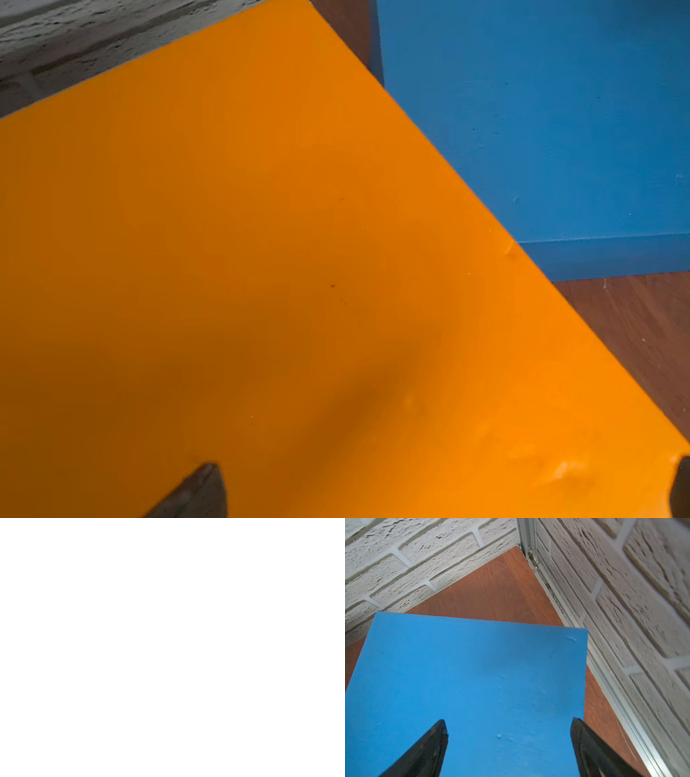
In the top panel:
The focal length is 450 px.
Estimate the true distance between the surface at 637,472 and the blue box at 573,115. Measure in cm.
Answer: 26.1
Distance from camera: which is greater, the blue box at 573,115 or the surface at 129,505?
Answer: blue box at 573,115
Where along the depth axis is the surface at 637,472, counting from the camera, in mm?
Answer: 143
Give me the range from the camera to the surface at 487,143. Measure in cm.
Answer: 31.5
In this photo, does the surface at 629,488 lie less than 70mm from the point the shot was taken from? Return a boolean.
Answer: false
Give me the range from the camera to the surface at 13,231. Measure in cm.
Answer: 17.9
